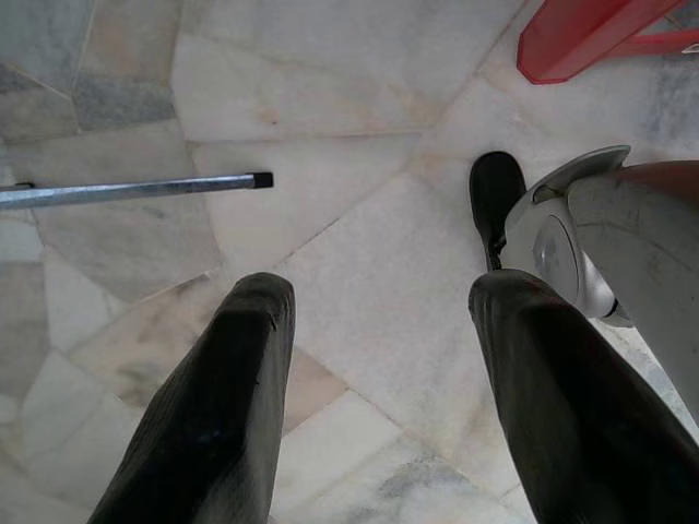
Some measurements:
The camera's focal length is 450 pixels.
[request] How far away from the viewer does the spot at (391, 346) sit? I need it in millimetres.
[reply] Depth: 674 millimetres.
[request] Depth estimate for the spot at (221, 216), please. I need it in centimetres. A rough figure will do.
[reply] 67 centimetres or so.
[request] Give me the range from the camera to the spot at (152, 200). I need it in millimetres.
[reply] Depth: 677 millimetres.
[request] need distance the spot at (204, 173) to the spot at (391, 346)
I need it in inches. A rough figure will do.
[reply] Estimated: 15 inches.
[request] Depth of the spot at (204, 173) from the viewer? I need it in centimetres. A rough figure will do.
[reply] It's 65 centimetres away.
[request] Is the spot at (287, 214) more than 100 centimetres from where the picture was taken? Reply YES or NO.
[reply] NO
